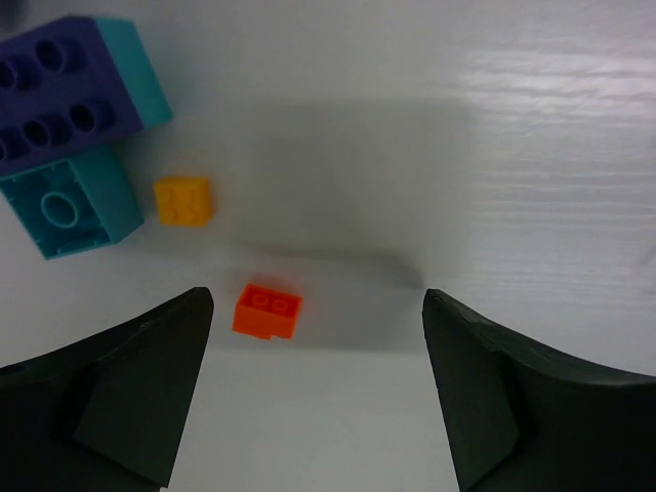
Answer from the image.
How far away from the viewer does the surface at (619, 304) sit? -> 15.2 centimeters
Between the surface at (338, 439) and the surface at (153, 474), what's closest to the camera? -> The surface at (153, 474)
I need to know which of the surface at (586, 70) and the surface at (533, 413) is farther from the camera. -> The surface at (586, 70)
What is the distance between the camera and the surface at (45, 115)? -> 11.9 centimeters
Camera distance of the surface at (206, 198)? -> 15.3 centimeters
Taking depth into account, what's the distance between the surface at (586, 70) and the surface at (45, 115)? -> 16.4 centimeters
